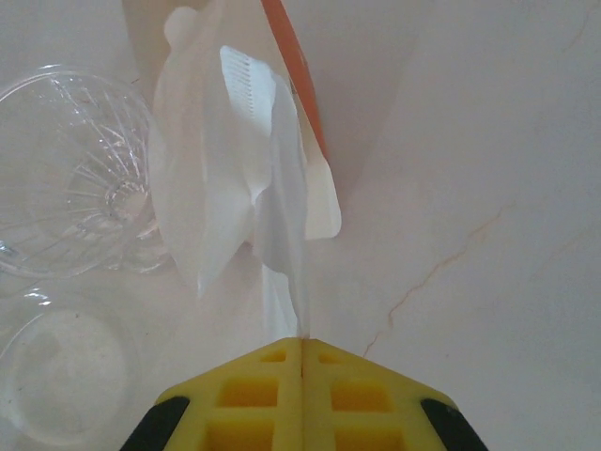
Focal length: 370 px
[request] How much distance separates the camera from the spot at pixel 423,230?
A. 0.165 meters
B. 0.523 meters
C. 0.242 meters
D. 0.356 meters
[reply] C
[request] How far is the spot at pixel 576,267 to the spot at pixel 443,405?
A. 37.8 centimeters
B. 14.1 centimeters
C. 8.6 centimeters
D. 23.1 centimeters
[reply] D
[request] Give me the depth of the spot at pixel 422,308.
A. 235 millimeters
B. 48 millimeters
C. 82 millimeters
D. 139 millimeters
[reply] A
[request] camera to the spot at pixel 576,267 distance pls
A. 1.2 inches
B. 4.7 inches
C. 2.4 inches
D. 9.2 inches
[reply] D
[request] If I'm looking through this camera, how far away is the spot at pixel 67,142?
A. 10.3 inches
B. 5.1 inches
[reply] A
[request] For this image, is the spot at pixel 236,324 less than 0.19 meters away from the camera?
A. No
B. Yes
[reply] A
